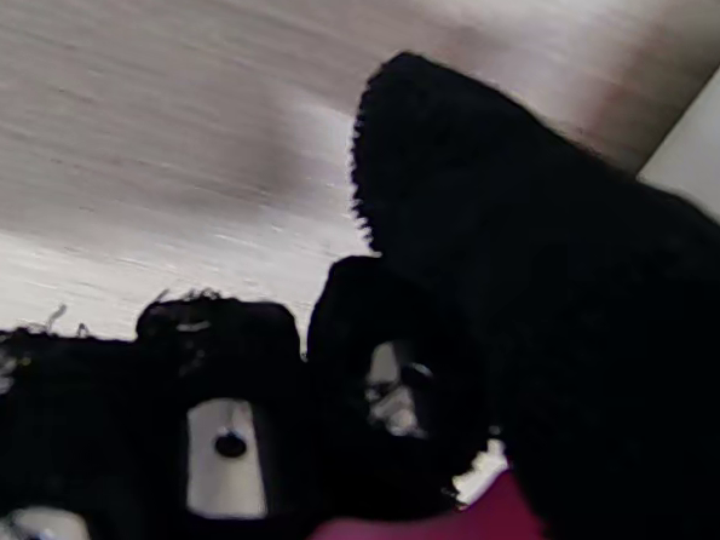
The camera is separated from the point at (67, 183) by five inches.
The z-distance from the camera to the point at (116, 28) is four inches.
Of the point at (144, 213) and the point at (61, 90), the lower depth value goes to the point at (61, 90).
